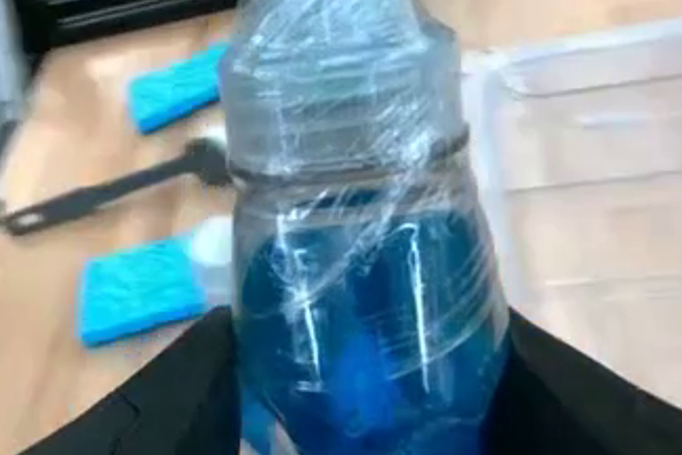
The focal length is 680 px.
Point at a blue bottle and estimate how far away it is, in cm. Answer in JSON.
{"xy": [352, 317], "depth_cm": 7.8}
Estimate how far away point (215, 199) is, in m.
0.510
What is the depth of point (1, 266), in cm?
52.5
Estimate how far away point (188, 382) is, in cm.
7.6
